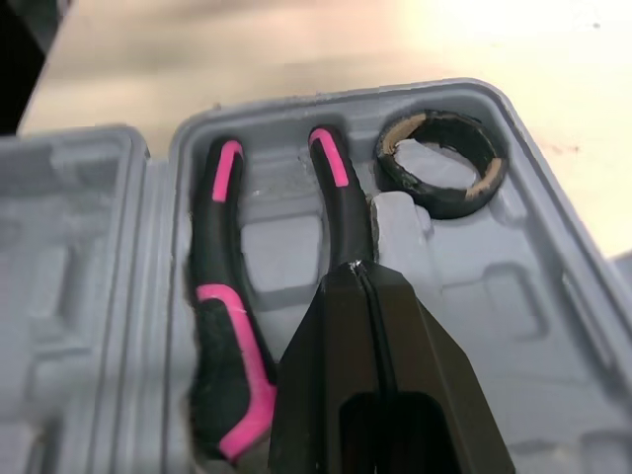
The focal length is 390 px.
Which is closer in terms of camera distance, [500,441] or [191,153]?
[500,441]

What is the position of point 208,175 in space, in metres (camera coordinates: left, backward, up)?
(0.037, -0.129, 0.020)

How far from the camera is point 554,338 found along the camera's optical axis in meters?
0.106

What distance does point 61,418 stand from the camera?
101 millimetres

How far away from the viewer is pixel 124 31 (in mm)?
238

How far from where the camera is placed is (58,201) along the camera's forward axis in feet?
0.462

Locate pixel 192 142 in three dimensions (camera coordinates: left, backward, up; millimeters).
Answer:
(45, -137, 33)

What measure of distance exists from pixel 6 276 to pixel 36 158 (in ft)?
0.136

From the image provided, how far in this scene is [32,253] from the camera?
0.431ft

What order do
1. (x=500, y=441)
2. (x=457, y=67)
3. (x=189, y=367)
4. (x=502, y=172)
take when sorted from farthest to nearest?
(x=457, y=67) → (x=502, y=172) → (x=189, y=367) → (x=500, y=441)

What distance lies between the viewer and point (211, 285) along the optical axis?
107 mm

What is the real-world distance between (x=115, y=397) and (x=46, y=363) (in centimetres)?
3.7

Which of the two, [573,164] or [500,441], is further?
[573,164]

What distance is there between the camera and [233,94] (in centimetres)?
18.8

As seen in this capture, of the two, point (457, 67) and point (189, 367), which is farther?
point (457, 67)

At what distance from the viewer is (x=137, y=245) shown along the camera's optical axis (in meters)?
0.114

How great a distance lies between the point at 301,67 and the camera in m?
0.195

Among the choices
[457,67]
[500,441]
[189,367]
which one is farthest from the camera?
[457,67]

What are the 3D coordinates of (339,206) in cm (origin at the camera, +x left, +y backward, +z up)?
(-0.6, -12.0, 0.9)

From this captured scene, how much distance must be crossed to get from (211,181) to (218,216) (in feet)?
0.047

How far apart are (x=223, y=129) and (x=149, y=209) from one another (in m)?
0.040

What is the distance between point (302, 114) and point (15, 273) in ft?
0.367
